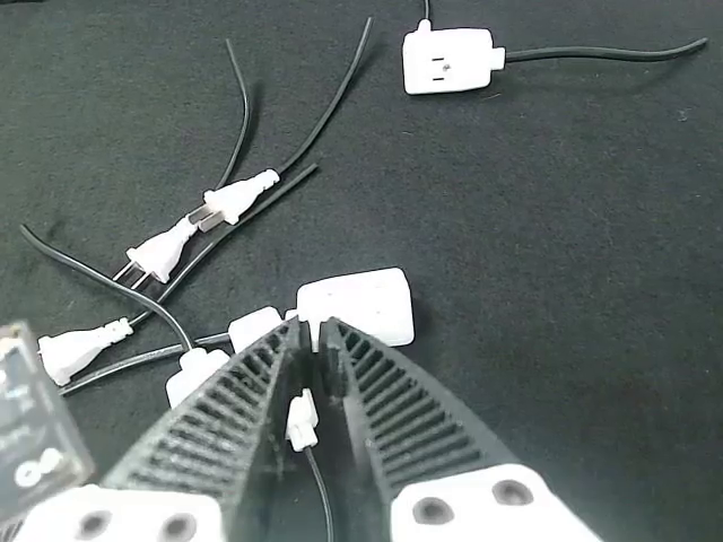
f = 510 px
depth check: the point at (20, 127) beyond the little white plug at (301, 420)? Reply YES or NO.
Answer:
YES
Report the depth value at the point at (63, 45).
Answer:
38.4 centimeters
Need the closer of the point at (157, 172) and the point at (713, 398) to the camera.
Answer:
The point at (713, 398)
Depth check: is the point at (556, 78) in front of the point at (411, 247) from the camera's point of view? Reply YES or NO.
Answer:
NO
Please report the distance between the lens and the point at (652, 225).
Answer:
24.0 centimeters
